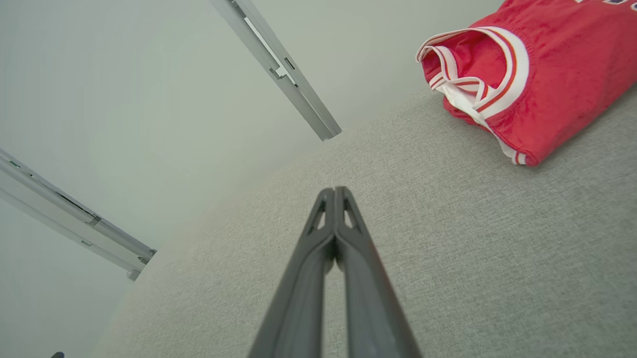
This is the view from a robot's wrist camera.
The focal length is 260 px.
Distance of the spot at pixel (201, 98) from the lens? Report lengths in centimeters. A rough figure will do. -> About 78cm.
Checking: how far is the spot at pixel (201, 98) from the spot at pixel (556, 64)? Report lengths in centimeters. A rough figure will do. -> About 80cm.
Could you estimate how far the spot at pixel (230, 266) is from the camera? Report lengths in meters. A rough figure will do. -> About 0.38m.
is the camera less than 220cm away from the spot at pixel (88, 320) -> Yes.
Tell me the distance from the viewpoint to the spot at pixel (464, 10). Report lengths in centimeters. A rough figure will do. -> About 59cm.
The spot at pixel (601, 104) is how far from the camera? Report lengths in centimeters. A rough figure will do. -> About 18cm.
